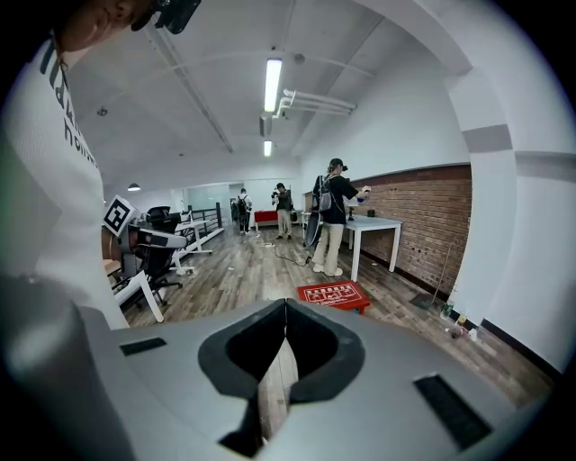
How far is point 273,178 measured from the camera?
5381mm

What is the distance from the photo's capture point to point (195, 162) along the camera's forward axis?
184.51 inches

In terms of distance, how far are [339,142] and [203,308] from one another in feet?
12.135

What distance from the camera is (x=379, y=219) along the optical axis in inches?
73.28

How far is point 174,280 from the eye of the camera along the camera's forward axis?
5.485 feet

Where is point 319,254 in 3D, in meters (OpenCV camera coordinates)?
(0.473, 0.301, 1.926)

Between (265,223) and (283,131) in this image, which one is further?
(265,223)

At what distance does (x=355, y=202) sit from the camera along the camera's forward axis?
5.444 feet

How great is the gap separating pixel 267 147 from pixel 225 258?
3.505m

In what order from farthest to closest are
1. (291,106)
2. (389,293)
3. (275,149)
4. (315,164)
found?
(275,149)
(315,164)
(291,106)
(389,293)

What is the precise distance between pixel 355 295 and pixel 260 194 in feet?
17.812

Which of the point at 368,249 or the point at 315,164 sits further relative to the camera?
the point at 315,164

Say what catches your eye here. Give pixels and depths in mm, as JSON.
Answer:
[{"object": "red box", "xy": [333, 294], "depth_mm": 669}]

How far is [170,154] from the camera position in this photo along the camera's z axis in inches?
165.21

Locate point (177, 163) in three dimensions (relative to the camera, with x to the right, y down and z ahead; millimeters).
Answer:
(-4699, -3018, 4517)

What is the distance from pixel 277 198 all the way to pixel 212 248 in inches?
85.13

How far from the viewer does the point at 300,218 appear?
5718 mm

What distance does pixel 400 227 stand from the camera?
5.144 feet
